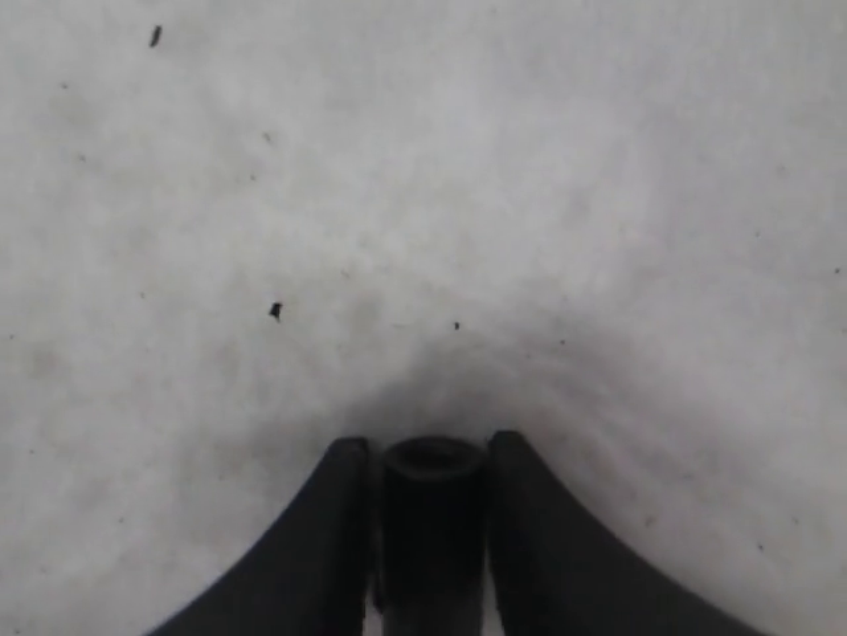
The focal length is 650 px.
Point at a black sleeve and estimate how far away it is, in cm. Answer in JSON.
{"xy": [429, 520], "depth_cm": 10.2}
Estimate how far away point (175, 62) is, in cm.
10.6
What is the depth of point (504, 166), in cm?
10.8
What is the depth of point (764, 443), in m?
0.116
